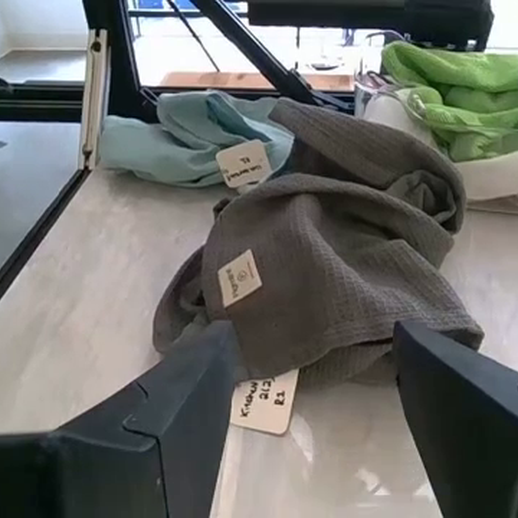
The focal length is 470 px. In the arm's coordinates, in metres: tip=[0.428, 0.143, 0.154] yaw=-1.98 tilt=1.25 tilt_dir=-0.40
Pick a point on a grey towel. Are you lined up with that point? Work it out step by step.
Grey towel: at (338, 246)
Going straight down, the gripper lands: below the image
Error right in the image ≈ 0.026 m
Error up in the image ≈ 0.146 m
Image right, in the arm's axes = (cos(yaw), sin(yaw)) = (cos(-1.98), sin(-1.98)) = (-0.398, -0.917)
Image up, in the arm's axes = (-sin(yaw), cos(yaw)) = (0.917, -0.398)
Move = error right × image right + error up × image up = 0.026 × (-0.398, -0.917) + 0.146 × (0.917, -0.398) = (0.124, -0.082) m
New position = tip + move = (0.428, 0.143) + (0.124, -0.082) = (0.552, 0.061) m
Length of the move = √(0.124² + (-0.082)²) = 0.149 m
Lined up (within 0.02 m)? 0.149 ≥ 0.02, so no
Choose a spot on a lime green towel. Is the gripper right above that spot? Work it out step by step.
Lime green towel: at (512, 87)
Going straight down, the gripper lands: below the image
Error right in the image ≈ 0.194 m
Error up in the image ≈ 0.335 m
Image right, in the arm's axes = (cos(yaw), sin(yaw)) = (cos(-1.98), sin(-1.98)) = (-0.398, -0.917)
Image up, in the arm's axes = (-sin(yaw), cos(yaw)) = (0.917, -0.398)
Move = error right × image right + error up × image up = 0.194 × (-0.398, -0.917) + 0.335 × (0.917, -0.398) = (0.230, -0.311) m
New position = tip + move = (0.428, 0.143) + (0.230, -0.311) = (0.658, -0.168) m
Length of the move = √(0.230² + (-0.311)²) = 0.387 m
Lined up (within 0.02 m)? 0.387 ≥ 0.02, so no
